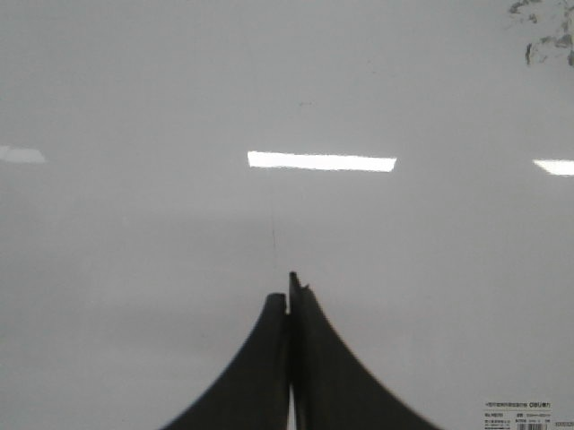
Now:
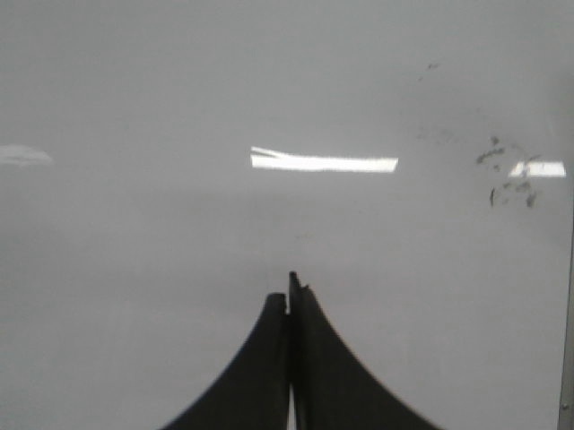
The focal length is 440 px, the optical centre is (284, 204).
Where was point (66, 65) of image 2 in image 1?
out of view
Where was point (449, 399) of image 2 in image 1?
[481, 294]
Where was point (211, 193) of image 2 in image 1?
[199, 50]
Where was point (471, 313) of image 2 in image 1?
[505, 191]
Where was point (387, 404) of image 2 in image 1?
on the gripper
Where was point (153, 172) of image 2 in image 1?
[131, 25]
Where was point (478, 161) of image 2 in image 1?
[512, 12]
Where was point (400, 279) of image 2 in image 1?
[422, 151]
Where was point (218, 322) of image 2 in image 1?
[208, 203]
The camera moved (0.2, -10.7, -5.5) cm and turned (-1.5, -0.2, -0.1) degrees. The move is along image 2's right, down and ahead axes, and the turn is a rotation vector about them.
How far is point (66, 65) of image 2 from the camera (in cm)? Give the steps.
Match in image 1: out of view, so can't triangulate
Depth by eye ≈ 36.5 cm
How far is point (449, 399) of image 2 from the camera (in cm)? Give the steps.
Match in image 1: (481, 294)
Lens distortion: small
Without the rotation = (481, 294) rotated by (1.5, 0.2, 0.1) degrees = (482, 283)
Disparity in y = 283 - 399 = -116 px
Pixels from centre = 283 - 204 = 79 px
Depth = (focal length * move down - pixels from centre * move ahead) / disparity = (440 * (-10.7) - 79 * (-5.5)) / (-116) = (-4708 - (-434.5)) / (-116) = -4273.5 / (-116) = 36.8 cm
